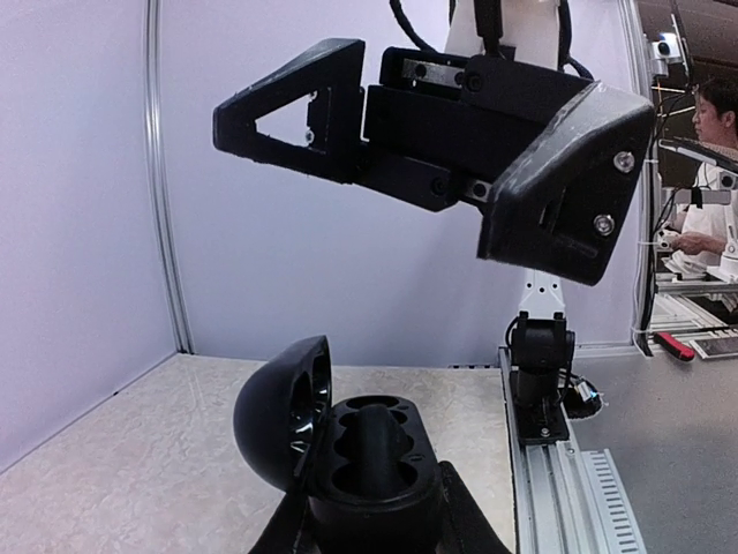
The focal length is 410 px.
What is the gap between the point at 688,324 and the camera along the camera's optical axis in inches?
28.84

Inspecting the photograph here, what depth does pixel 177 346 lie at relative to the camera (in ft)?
3.043

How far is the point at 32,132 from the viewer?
510 millimetres

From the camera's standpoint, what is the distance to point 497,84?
0.452ft

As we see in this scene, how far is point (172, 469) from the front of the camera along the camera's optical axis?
466 mm

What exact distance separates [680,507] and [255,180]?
88.4 centimetres

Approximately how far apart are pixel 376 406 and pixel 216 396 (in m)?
0.656

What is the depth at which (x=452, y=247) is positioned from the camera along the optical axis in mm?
746

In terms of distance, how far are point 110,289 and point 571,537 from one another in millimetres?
871

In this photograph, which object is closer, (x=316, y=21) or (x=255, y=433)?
(x=255, y=433)

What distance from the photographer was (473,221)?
2.382 feet

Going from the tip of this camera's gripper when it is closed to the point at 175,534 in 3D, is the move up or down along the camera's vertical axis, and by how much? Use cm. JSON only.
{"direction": "down", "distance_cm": 23.0}

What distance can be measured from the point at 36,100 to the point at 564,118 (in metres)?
0.812

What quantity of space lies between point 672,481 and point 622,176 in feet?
1.451

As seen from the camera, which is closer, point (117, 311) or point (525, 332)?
point (525, 332)

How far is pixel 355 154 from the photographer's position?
0.614 ft

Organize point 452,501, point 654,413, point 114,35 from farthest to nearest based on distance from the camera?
point 114,35, point 654,413, point 452,501

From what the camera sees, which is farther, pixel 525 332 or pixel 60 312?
pixel 60 312

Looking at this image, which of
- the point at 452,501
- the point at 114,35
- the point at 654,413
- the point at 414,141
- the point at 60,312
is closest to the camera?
the point at 452,501

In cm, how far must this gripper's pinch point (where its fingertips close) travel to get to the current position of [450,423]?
49.5

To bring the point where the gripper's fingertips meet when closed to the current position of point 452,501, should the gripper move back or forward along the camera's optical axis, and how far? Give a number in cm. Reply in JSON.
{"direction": "back", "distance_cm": 2.0}

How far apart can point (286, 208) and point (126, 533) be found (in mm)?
642

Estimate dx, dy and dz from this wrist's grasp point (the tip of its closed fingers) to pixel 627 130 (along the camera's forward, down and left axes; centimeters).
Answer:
(0.1, -9.3, -7.2)

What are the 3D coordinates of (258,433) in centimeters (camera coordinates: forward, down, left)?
(8.5, 3.5, 2.5)

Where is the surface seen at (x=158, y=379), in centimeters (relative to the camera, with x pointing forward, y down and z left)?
(73.9, 20.6, 43.1)

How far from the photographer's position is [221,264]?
0.870m

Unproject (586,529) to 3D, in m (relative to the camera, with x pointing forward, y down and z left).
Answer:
(0.313, 0.250, -0.216)
